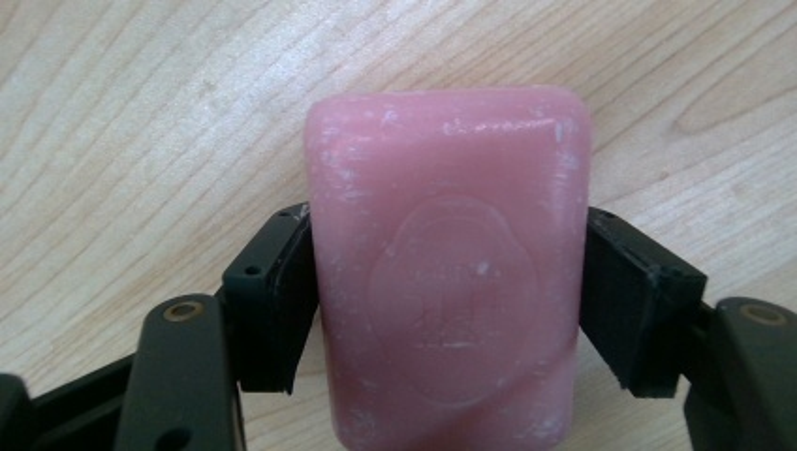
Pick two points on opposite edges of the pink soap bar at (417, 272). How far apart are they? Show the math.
True span ≈ 4.7 cm
Edges: (318, 277), (581, 266)
Apparent span = √((581 − 318)² + (277 − 266)²) = 263 px
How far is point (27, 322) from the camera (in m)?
0.116
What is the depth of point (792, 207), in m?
0.102
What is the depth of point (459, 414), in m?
0.079
